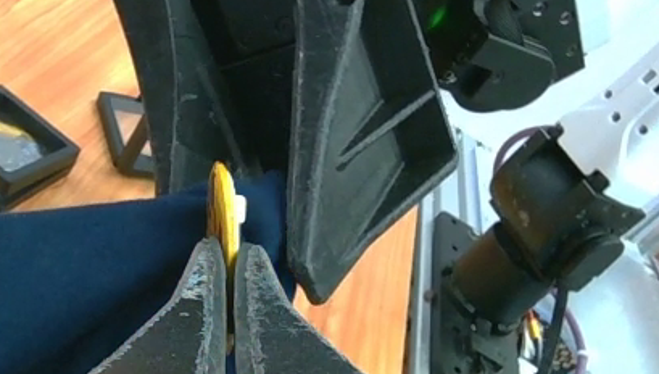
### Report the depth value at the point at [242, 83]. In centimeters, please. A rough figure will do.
23 centimeters

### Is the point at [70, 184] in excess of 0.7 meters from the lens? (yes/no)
no

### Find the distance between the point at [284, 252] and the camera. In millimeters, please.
169 millimeters

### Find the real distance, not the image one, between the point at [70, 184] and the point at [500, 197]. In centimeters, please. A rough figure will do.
30 centimeters

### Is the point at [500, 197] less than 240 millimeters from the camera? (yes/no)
no

